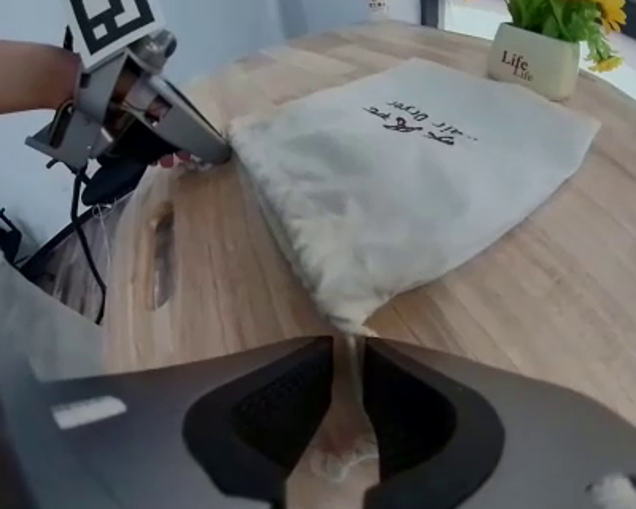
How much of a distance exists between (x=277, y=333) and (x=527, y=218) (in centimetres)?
16.4

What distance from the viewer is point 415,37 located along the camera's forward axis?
386mm

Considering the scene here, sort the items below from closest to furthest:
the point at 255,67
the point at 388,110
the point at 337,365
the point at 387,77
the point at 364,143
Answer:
the point at 337,365 → the point at 364,143 → the point at 388,110 → the point at 387,77 → the point at 255,67

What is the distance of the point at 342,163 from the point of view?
0.16 metres

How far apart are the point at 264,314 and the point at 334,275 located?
0.04 metres

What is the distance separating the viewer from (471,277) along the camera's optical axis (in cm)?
11.2

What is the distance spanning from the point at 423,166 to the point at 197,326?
0.578 feet

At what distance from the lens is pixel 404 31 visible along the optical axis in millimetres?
440

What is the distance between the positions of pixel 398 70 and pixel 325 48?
0.31m

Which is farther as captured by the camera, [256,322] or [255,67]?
[255,67]

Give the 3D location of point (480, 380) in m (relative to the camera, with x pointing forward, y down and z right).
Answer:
(0.064, 0.043, 0.051)

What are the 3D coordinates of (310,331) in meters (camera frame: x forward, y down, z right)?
(0.122, 0.039, -0.004)

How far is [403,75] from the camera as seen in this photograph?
23.8 cm

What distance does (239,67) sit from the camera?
486 mm

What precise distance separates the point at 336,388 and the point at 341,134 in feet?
0.57

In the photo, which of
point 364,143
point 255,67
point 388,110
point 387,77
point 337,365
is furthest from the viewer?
point 255,67

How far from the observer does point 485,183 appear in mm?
128

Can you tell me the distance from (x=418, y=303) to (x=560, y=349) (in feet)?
0.25

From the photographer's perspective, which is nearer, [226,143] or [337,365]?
[337,365]

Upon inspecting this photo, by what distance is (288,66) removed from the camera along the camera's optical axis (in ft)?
1.29

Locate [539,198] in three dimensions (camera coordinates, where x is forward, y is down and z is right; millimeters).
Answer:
(117, -33, 146)

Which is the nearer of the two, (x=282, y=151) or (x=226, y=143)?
(x=282, y=151)

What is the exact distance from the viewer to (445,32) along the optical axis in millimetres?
389
